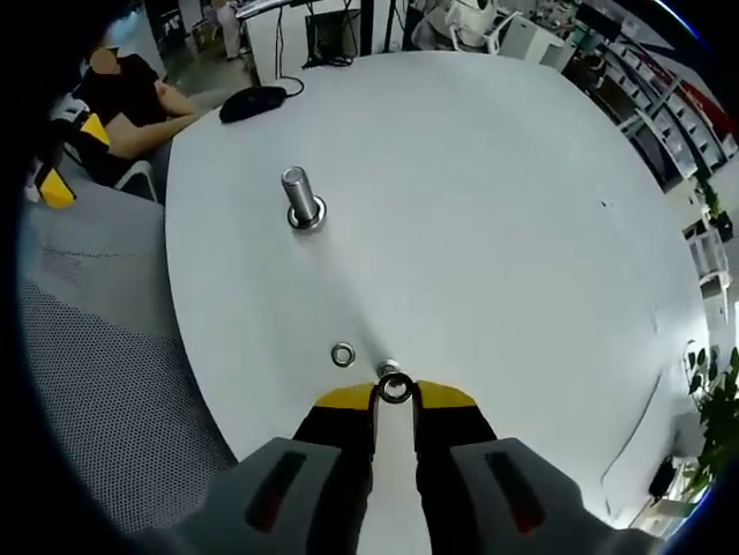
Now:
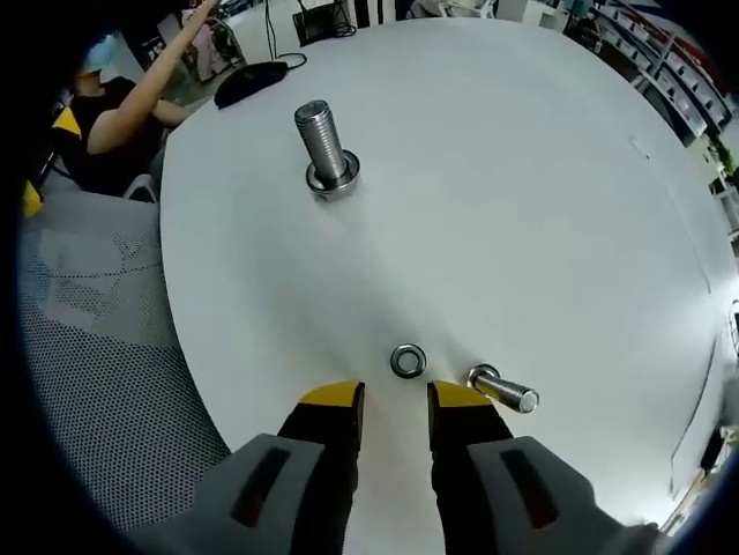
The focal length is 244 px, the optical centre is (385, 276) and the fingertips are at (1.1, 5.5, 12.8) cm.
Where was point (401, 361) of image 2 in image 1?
[338, 354]
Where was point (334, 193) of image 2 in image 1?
[307, 230]
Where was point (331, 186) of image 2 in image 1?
[305, 225]
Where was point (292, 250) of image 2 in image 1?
[273, 268]
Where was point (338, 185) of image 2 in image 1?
[311, 225]
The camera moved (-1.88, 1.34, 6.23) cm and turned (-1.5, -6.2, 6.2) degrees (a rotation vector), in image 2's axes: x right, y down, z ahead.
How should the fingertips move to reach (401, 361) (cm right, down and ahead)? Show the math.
Same point in image 1: (338, 354)
Lens distortion: too large to triangulate
Depth ≈ 13.0 cm
Right of the camera ≈ 0.9 cm
Down from the camera ≈ 4.8 cm
Offset = (right, down, depth) - fingertips = (0.9, 4.8, 13.0) - (1.1, 5.5, 12.8) = (-0.2, -0.7, 0.2) cm
Would the fingertips close on that exact spot? yes
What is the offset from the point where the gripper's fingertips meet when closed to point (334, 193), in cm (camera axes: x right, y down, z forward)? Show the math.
Same point in image 1: (307, 230)
Lens distortion: small
With the camera's turn undone = (307, 230) rotated by (1.5, 6.2, -6.2) degrees = (330, 232)
Shift in y = 232 - 193 = 39 px
Pixels from centre = 232 - 276 = -44 px
Depth = (focal length × move down - pixels from centre × move ahead) / shift = (244 × 1.34 - (-44) × 6.23) / 39 = (326.96 - (-274.12)) / 39 = 601.08 / 39 = 15.4 cm
Right of the camera ≈ -3.4 cm
Down from the camera ≈ -5.5 cm
Offset = (right, down, depth) - fingertips = (-3.4, -5.5, 15.4) - (1.1, 5.5, 12.8) = (-4.5, -11.0, 2.6) cm
Would the fingertips close on that exact spot? no
